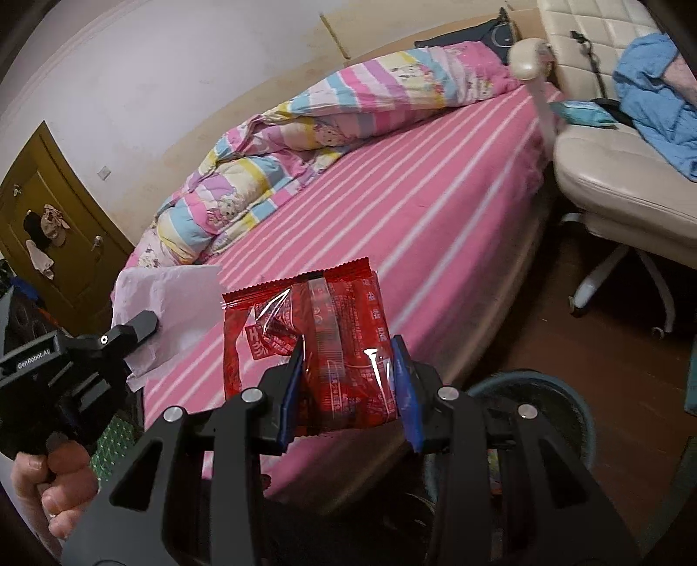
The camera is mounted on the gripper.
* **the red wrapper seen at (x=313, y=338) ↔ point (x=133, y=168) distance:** 200.5 cm
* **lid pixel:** Not in this picture
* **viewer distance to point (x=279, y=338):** 12.4 cm
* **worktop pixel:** No worktop in view
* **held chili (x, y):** Not visible
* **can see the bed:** Yes
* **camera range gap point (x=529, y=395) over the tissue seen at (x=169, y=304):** 21.3 cm
